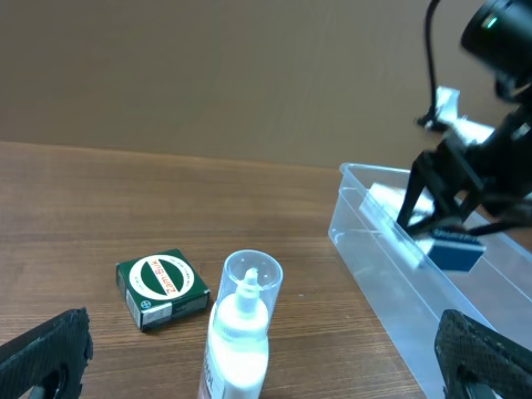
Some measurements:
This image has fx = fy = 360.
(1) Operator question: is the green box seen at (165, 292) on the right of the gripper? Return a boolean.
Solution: false
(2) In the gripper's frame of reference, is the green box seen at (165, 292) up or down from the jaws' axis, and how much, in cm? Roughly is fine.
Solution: down 13
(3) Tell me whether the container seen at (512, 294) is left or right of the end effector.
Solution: right
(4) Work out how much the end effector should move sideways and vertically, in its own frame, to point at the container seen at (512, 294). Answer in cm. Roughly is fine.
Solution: right 25 and down 17
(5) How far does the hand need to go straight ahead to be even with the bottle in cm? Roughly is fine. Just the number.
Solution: 7
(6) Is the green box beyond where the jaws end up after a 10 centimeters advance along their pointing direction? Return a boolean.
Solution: true
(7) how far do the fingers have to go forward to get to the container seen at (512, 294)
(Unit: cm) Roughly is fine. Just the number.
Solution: 21
